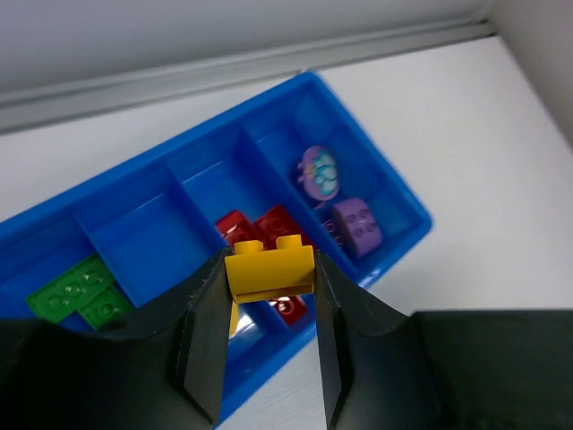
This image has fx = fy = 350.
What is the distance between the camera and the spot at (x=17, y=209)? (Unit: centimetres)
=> About 31.5 cm
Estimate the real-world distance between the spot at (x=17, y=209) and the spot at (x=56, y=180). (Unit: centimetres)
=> About 4.1 cm
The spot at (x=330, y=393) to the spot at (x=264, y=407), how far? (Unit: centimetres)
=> About 27.1 cm
